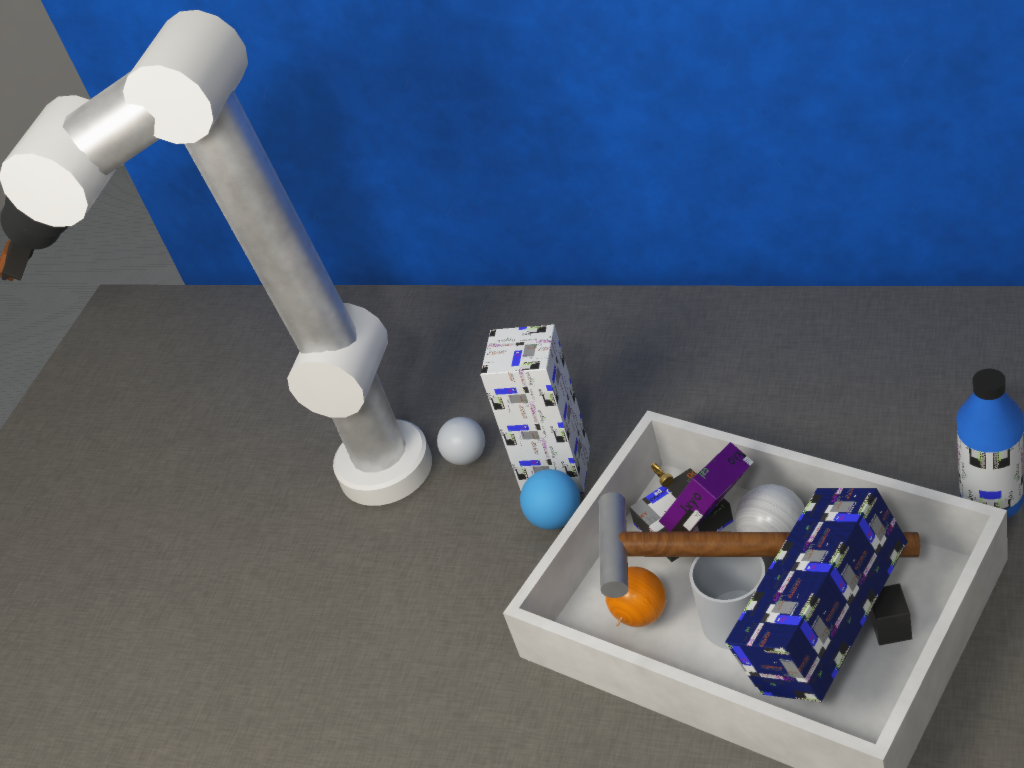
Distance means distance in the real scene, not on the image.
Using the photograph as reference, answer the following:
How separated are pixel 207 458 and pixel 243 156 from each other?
0.55 meters

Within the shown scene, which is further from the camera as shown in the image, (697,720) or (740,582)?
(740,582)

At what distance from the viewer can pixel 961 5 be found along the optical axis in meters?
1.69

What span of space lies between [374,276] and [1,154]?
2.21 m

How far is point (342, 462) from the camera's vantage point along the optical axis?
1.73 meters

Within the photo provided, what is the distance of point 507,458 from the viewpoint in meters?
1.72

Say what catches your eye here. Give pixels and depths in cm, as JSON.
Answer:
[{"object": "bottle", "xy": [991, 444], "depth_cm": 141.4}, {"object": "ball", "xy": [549, 499], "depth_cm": 157.7}]

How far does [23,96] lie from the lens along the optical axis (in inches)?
157.06

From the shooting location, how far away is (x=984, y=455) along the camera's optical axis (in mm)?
1427

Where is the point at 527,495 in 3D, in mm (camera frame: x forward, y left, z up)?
(1590, -17, -122)

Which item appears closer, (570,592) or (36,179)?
(36,179)

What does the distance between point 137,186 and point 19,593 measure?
77.3cm

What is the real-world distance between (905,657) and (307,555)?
680 mm

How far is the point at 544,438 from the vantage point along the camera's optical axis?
62.79 inches

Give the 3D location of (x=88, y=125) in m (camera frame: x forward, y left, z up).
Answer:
(1.374, 0.399, 0.244)

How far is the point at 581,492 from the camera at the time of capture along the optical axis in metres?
1.65

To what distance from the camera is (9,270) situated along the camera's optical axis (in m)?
1.51

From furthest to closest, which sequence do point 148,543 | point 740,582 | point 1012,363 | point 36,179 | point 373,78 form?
1. point 373,78
2. point 148,543
3. point 1012,363
4. point 740,582
5. point 36,179
